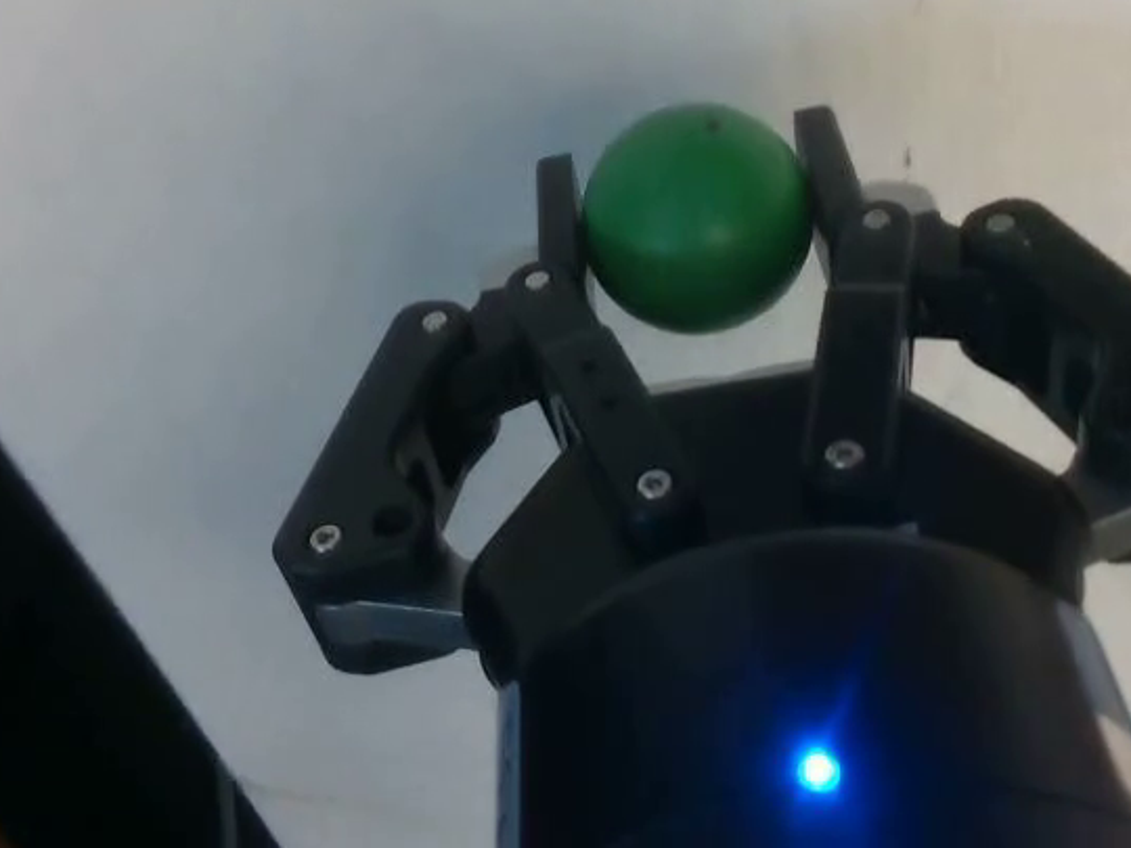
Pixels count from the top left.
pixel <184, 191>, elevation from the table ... 0 mm
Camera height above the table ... 267 mm
